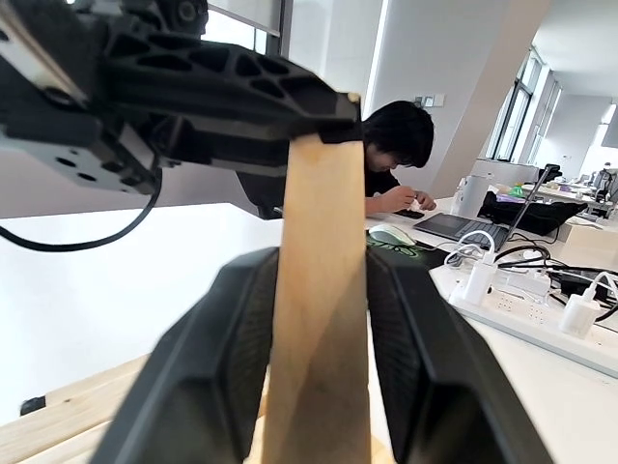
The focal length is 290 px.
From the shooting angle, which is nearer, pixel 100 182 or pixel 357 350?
pixel 357 350

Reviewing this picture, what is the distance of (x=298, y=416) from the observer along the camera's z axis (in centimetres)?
8.0

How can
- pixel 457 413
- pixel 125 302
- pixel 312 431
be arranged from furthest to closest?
pixel 125 302
pixel 312 431
pixel 457 413

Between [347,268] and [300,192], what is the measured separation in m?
0.030

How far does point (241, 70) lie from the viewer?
0.316 ft

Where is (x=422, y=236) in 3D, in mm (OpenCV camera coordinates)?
(315, -26, 855)

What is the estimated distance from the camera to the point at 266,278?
78 mm

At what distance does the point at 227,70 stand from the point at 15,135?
2.62 inches

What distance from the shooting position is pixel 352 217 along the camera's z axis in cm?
9.6

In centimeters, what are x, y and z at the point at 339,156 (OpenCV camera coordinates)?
(0.9, -3.1, 10.2)

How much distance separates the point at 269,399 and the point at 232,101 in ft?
0.296

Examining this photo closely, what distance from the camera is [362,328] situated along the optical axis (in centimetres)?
8.6

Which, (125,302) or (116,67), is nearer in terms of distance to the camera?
(116,67)

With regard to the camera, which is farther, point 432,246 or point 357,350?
point 432,246

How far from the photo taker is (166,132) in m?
0.129

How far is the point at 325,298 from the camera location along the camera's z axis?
3.42 inches

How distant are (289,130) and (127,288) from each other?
0.399 metres

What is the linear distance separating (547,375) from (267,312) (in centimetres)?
41.2

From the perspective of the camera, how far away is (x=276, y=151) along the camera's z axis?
4.92 inches

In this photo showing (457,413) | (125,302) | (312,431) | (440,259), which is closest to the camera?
(457,413)

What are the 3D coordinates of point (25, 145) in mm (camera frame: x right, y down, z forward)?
(-91, -31, 91)

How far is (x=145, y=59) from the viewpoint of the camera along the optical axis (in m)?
0.096

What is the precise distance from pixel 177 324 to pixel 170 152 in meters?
0.099
